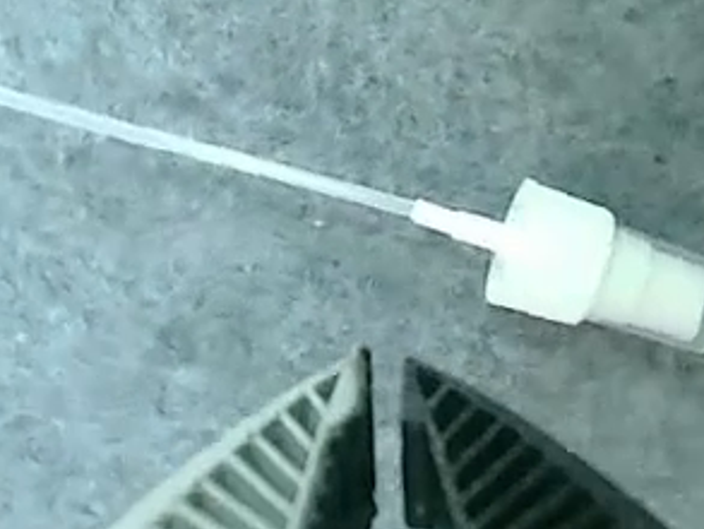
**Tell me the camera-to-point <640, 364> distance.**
200 millimeters.

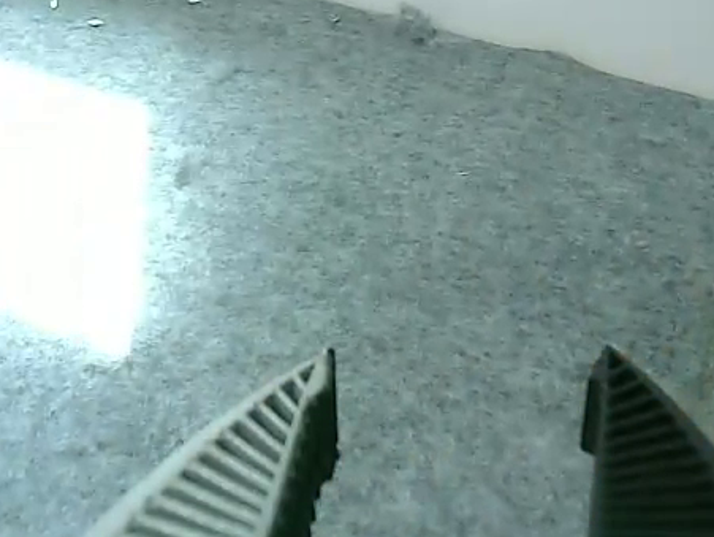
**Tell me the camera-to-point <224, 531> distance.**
88 millimeters.

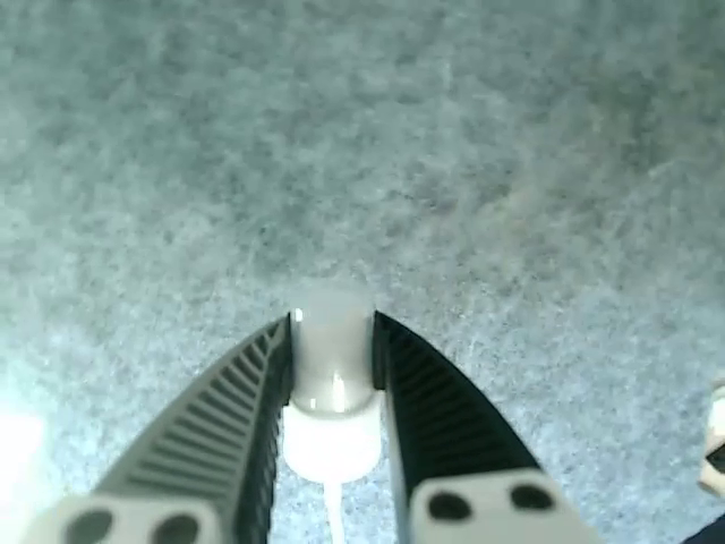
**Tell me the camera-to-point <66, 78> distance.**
130 millimeters.

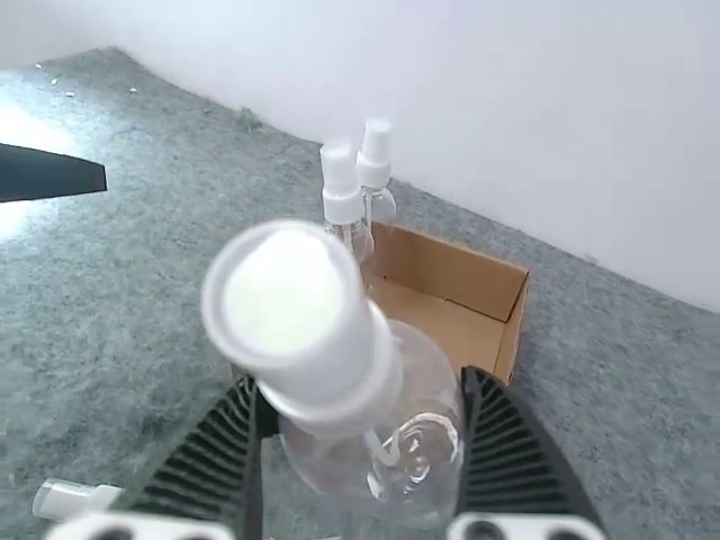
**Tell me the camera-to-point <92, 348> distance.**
390 millimeters.

